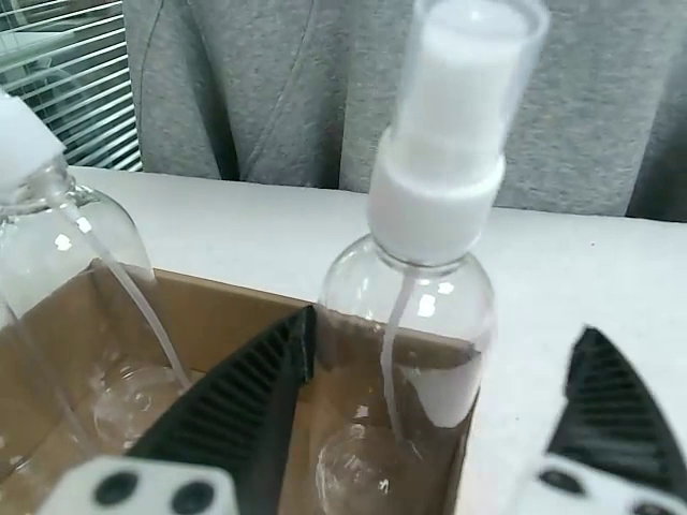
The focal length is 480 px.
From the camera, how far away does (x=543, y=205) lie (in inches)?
14.28

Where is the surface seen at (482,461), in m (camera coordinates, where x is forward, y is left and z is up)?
(0.186, -0.050, -0.078)

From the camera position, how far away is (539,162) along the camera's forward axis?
348 millimetres

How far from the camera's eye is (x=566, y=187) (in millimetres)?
353

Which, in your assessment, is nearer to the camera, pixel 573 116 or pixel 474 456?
pixel 474 456

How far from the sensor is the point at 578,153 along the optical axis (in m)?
0.34

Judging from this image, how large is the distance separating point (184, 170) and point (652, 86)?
38.8cm

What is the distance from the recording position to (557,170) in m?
0.35

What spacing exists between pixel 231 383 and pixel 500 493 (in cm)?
12.5

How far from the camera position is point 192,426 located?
0.09m

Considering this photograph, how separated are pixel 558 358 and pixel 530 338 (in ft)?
0.05

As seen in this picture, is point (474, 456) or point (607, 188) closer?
point (474, 456)

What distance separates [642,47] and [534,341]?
0.20 m

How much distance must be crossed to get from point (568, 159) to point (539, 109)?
4.2 cm

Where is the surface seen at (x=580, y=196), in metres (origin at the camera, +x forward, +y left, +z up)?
(0.354, -0.166, 0.045)

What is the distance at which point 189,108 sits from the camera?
1.453ft

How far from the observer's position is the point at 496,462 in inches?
7.28

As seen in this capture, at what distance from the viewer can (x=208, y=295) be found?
21.8cm

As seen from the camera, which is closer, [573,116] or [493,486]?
[493,486]

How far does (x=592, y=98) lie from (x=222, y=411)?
0.32 meters

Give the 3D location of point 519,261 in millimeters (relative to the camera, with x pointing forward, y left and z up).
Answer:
(288, -99, -2)
